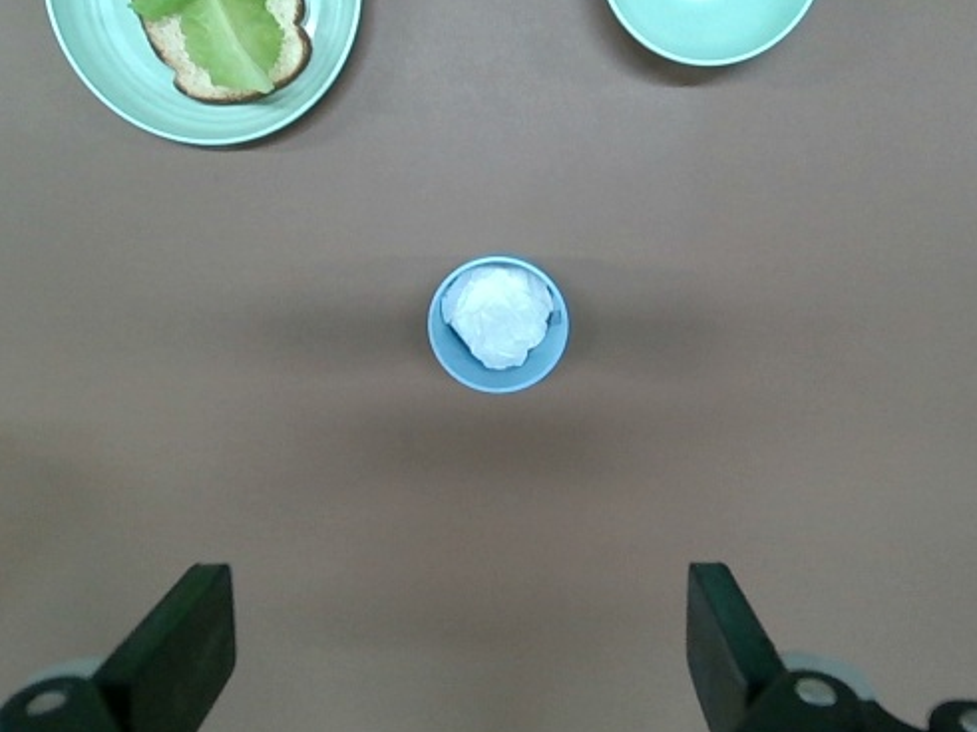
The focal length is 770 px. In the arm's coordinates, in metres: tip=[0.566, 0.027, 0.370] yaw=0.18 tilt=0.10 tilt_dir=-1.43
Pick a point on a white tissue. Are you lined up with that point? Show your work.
White tissue: at (498, 309)
Where the gripper would land: (497, 289)
Offset right in the picture ≈ 0.001 m
Offset up in the picture ≈ -0.013 m
Picture right, in the arm's axes = (cos(yaw), sin(yaw)) = (cos(0.18), sin(0.18)) = (0.984, 0.179)
Picture up, in the arm's axes = (-sin(yaw), cos(yaw)) = (-0.179, 0.984)
Move = offset right * picture right + offset up * picture up = 0.001 * (0.984, 0.179) + (-0.013) * (-0.179, 0.984) = (0.003, -0.013) m
Goal = tip + move = (0.566, 0.027) + (0.003, -0.013) = (0.569, 0.014) m
Distance to move = sqrt(0.003^2 + (-0.013)^2) = 0.013 m
Lined up (within 0.02 m)? 0.013 < 0.02, so yes
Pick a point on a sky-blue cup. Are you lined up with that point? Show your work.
Sky-blue cup: at (450, 349)
Where the gripper would land: (497, 289)
Offset right in the picture ≈ -0.031 m
Offset up in the picture ≈ -0.038 m
Picture right, in the arm's axes = (cos(yaw), sin(yaw)) = (cos(0.18), sin(0.18)) = (0.984, 0.179)
Picture up, in the arm's axes = (-sin(yaw), cos(yaw)) = (-0.179, 0.984)
Move = offset right * picture right + offset up * picture up = -0.031 * (0.984, 0.179) + (-0.038) * (-0.179, 0.984) = (-0.024, -0.043) m
Goal = tip + move = (0.566, 0.027) + (-0.024, -0.043) = (0.542, -0.016) m
Distance to move = sqrt((-0.024)^2 + (-0.043)^2) = 0.049 m
Lined up (within 0.02 m)? 0.049 >= 0.02, so no
